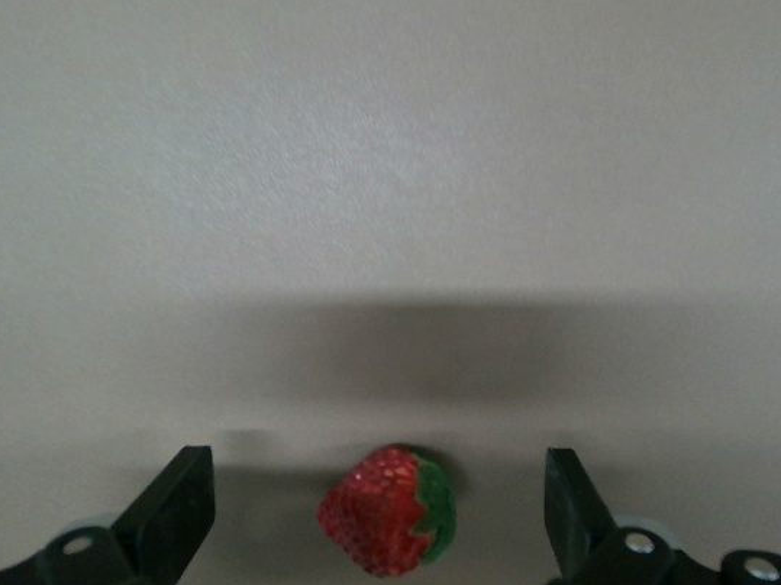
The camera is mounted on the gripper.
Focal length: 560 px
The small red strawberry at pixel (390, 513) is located 0.8 inches from the end effector's fingertips.
